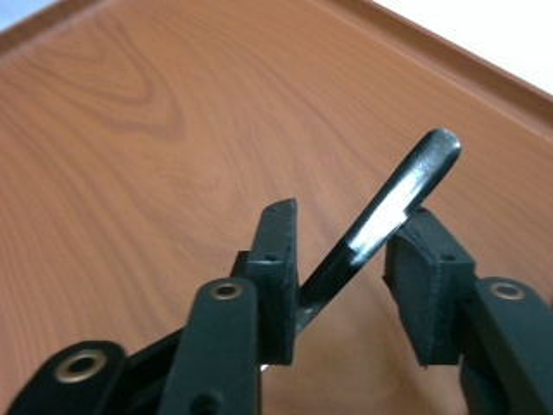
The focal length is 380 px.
Q: Next, the distance between the handle at pixel (403, 194) and the point at (209, 239). Use cm.
A: 9.8
Q: distance from camera to the point at (317, 287) (cm)?
A: 9.0
Q: Camera distance of the handle at pixel (403, 194) (cm)?
A: 8.0
Q: Where along the depth axis is the point at (227, 97), counting from the camera (cm)?
A: 19.9
Q: how far away is the point at (137, 223) from the camera in this shot
Use cm.
A: 17.1
Q: Using depth, how far is the point at (317, 287) from the point at (73, 287) (cm)?
A: 11.9
